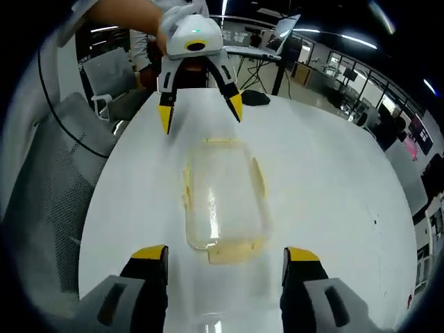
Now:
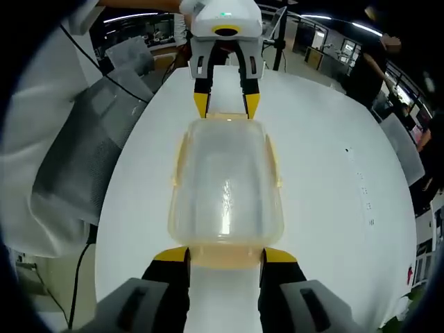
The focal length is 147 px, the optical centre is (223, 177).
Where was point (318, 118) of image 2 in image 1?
[348, 182]
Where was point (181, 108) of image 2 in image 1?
[151, 187]
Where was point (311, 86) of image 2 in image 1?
[325, 120]
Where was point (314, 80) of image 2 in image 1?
[303, 96]
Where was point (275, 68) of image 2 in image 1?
[274, 90]
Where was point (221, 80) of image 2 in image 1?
[215, 117]
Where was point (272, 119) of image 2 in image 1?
[303, 207]
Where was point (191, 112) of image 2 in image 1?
[169, 201]
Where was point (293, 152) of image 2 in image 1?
[330, 263]
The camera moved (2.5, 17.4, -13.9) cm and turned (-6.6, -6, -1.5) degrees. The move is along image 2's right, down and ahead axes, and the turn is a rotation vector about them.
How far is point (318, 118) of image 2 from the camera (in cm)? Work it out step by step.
Match in image 1: (348, 182)
Lens distortion: too large to triangulate
Estimated depth ≈ 35.6 cm
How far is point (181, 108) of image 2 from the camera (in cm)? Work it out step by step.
Match in image 1: (151, 187)
Lens distortion: too large to triangulate
Estimated depth ≈ 35.1 cm
